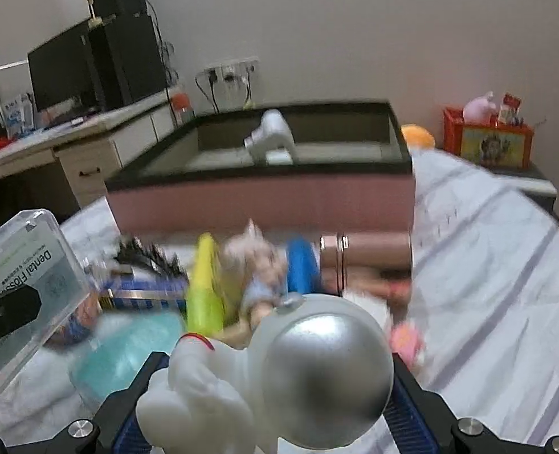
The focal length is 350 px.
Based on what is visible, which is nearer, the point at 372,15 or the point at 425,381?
the point at 425,381

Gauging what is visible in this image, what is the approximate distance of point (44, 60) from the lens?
133.7 centimetres

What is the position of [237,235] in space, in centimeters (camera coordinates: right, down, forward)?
(-3.6, 0.7, 29.7)

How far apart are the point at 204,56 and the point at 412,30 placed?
85.1 centimetres

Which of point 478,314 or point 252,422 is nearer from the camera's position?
point 252,422

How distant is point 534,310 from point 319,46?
132.3cm

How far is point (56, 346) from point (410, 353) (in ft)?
0.747

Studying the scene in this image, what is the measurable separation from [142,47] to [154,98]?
0.778 ft

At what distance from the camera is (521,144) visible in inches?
40.48

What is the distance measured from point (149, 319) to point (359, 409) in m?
0.139

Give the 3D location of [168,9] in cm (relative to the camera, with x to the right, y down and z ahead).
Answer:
(-47.2, -97.3, 127.8)

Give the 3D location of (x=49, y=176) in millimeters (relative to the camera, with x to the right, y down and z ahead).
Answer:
(-1545, -386, 2001)

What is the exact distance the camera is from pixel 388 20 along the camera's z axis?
3.700ft

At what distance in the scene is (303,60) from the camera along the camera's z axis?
1299 mm

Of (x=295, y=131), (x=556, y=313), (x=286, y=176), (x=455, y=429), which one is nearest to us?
(x=455, y=429)

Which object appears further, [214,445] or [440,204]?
[440,204]

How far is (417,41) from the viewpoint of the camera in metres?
1.141

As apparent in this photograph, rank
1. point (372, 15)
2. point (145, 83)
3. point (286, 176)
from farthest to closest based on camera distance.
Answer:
1. point (145, 83)
2. point (372, 15)
3. point (286, 176)

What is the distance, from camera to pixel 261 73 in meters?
1.369

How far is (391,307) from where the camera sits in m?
0.198

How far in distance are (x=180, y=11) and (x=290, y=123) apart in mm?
1213

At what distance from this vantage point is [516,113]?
112.3 cm

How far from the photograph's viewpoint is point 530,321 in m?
0.166
